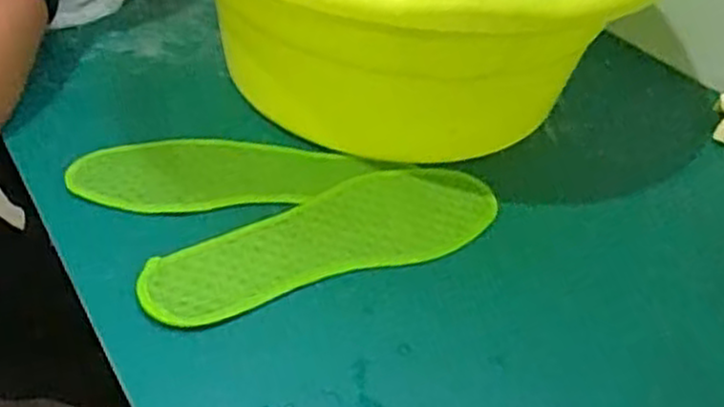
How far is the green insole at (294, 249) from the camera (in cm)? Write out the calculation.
Endpoints: (135, 294), (490, 190)
Physical span ≈ 24.9 cm
Span in the image = √((490 − 135)² + (294 − 190)²) = 370 px
Focal length ≈ 770 px
Depth = focal length × physical span ÷ span in the image = 770 × 24.9 ÷ 370 = 51.8 cm
